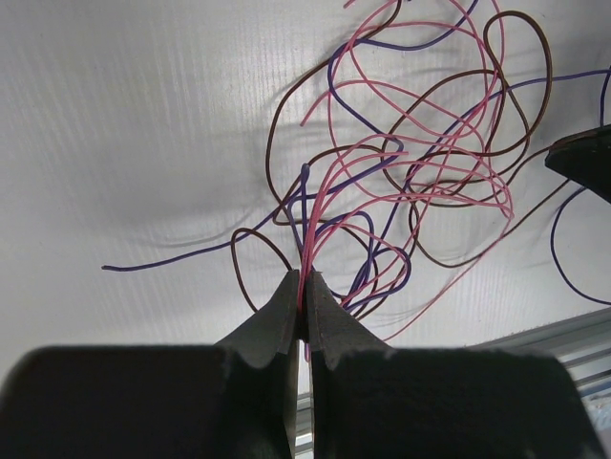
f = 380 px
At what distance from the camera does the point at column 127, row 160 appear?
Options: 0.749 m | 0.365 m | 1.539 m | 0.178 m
0.178 m
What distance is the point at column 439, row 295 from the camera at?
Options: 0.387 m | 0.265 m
0.265 m
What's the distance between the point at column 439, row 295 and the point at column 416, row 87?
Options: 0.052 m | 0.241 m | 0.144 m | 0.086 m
0.144 m
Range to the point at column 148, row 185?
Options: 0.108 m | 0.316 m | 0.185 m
0.185 m
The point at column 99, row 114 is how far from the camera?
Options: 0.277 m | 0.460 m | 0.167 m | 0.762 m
0.167 m
